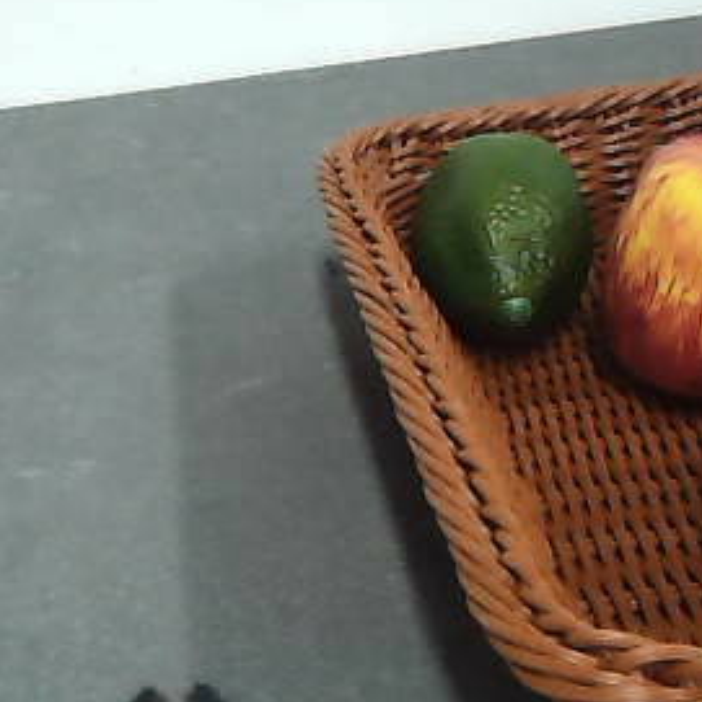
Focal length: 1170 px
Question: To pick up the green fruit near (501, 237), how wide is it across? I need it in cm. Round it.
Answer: 5 centimetres

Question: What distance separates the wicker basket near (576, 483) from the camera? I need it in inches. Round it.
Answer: 13 inches

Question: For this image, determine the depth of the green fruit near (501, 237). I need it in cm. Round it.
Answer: 35 centimetres

